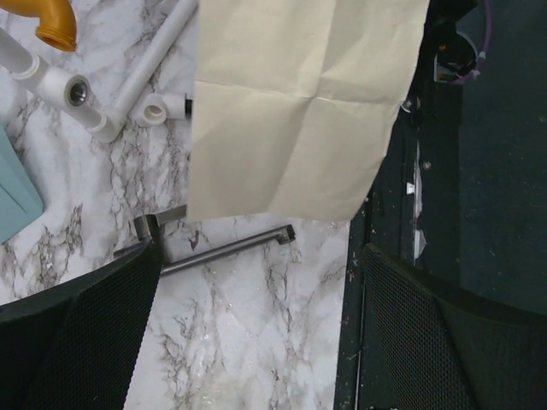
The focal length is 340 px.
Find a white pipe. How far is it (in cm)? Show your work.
Pixel: (160, 107)
Endpoints: (141, 109), (185, 109)
Size in the image = 185 - 141 = 44 px
Real size ≈ 5.7 cm
Depth = focal length × real size / size in the image = 340 × 5.7 / 44 = 44.0 cm
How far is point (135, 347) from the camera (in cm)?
12.4
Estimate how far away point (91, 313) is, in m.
0.094
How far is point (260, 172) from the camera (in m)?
0.220
